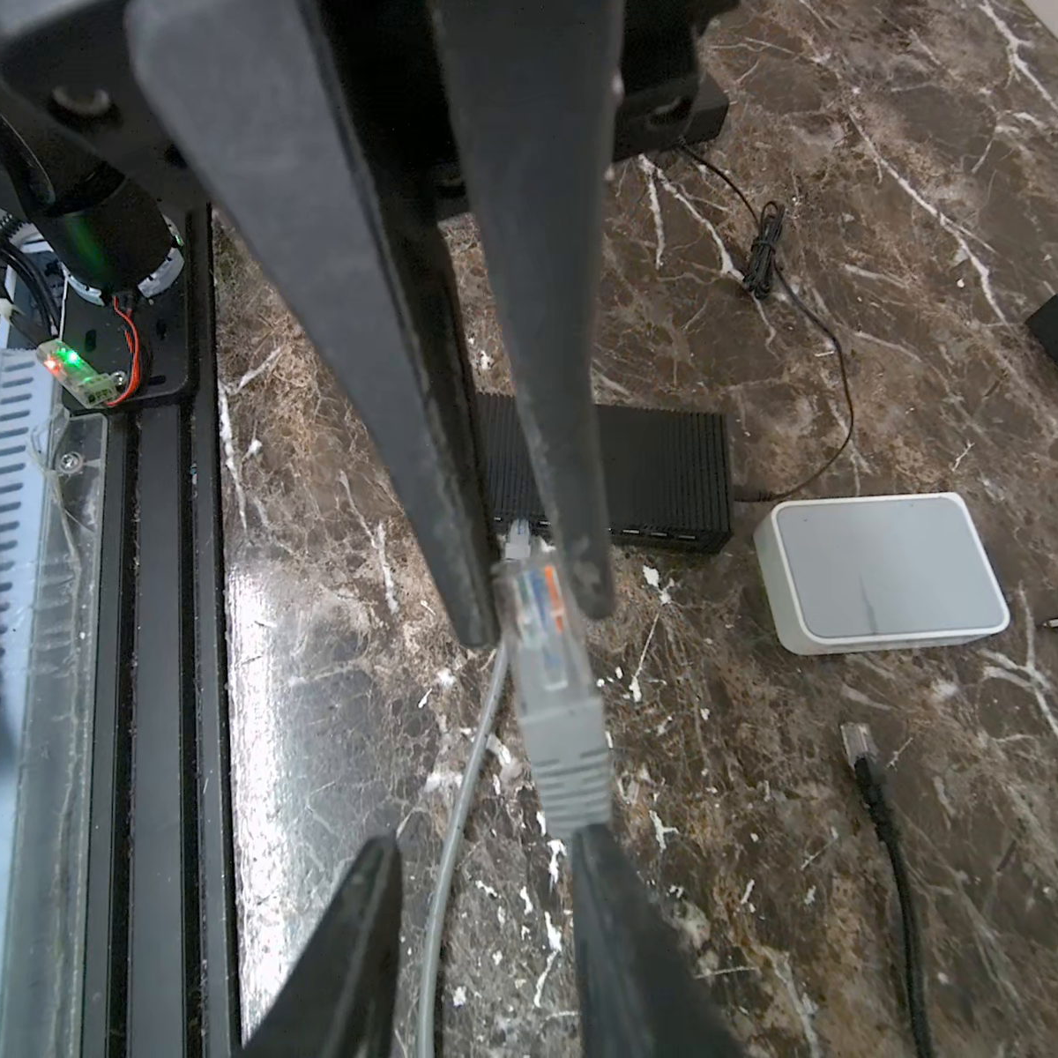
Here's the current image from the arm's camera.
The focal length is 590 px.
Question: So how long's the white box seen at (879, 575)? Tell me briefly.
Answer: The actual length of the white box seen at (879, 575) is close to 4.3 inches.

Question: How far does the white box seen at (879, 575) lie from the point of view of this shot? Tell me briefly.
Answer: The estimated depth of the white box seen at (879, 575) from the camera is 11.4 inches.

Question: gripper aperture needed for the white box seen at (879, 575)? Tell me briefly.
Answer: In reality, the white box seen at (879, 575) is 2.9 inches wide.

